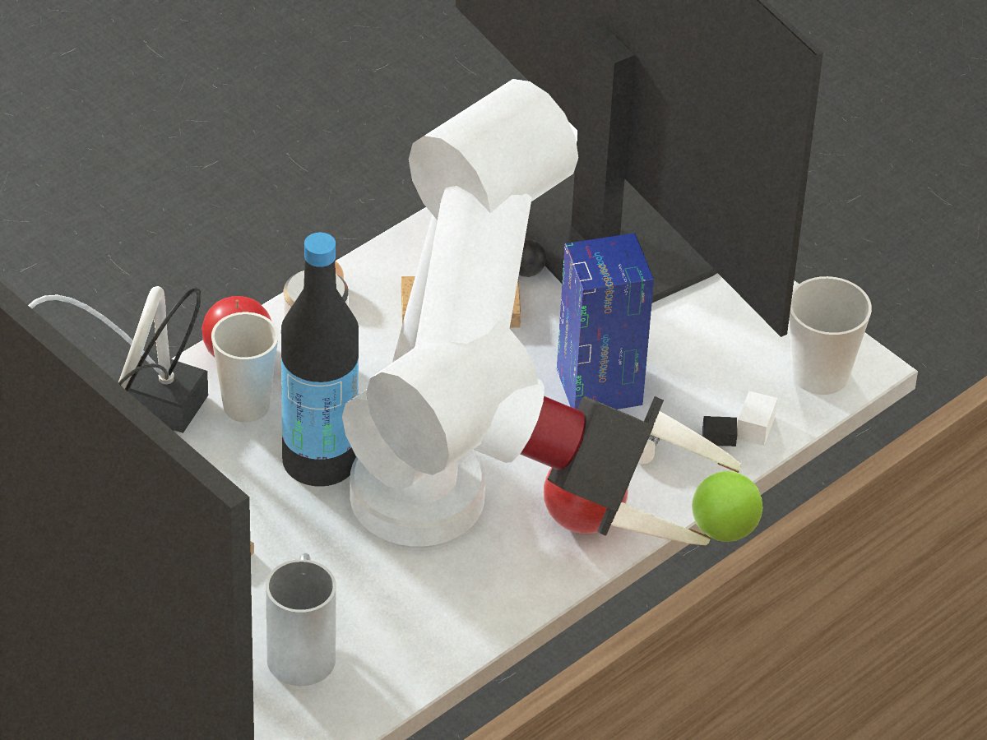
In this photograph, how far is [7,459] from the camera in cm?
337.6

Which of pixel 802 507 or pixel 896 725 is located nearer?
pixel 802 507

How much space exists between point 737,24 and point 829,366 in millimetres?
411

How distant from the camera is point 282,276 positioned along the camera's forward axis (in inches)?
194.42

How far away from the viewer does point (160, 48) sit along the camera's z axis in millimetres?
5256

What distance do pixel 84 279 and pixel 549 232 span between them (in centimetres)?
112.2

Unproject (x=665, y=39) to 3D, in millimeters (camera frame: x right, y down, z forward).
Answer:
(173, -332, 3707)

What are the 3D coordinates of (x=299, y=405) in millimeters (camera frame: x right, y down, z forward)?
(-191, 35, 3643)

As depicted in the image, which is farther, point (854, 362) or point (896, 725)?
point (854, 362)

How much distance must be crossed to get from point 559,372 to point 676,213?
0.671 ft

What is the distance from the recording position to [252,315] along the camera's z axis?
3.743 m

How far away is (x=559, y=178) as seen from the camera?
3.311 m

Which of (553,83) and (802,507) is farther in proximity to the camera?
(553,83)

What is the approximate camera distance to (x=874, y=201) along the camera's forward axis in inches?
200.05

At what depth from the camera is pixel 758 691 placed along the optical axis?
3.297 metres

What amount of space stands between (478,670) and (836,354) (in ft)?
1.721

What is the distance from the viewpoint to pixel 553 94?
3963 millimetres
